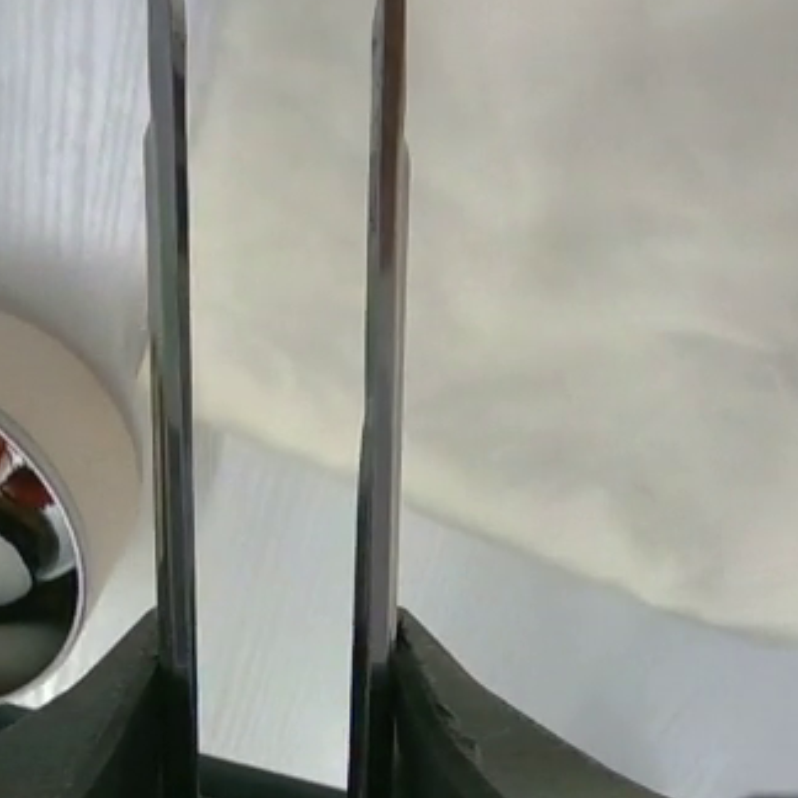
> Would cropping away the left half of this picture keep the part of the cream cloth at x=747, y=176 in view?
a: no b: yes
b
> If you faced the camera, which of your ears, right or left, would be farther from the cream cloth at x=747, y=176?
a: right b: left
a
